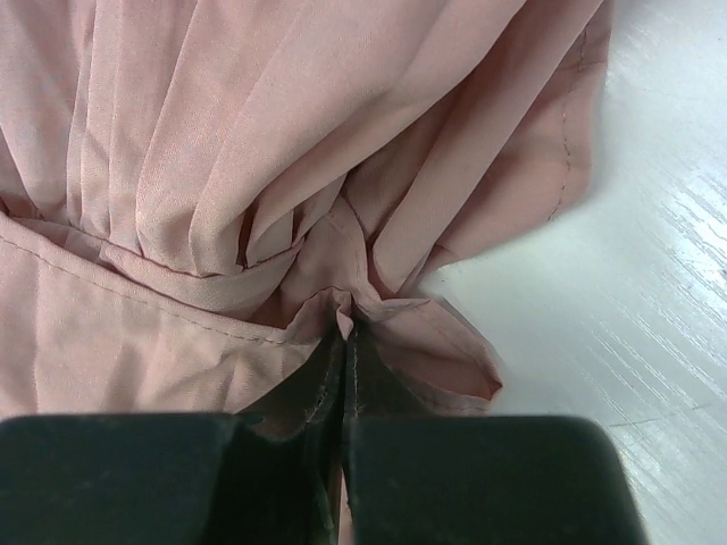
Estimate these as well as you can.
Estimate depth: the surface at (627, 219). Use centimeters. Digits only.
10.6
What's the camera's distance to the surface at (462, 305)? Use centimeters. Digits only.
12.9
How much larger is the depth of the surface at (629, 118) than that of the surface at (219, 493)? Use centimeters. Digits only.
6.9
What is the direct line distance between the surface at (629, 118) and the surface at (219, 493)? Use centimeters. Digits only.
11.1
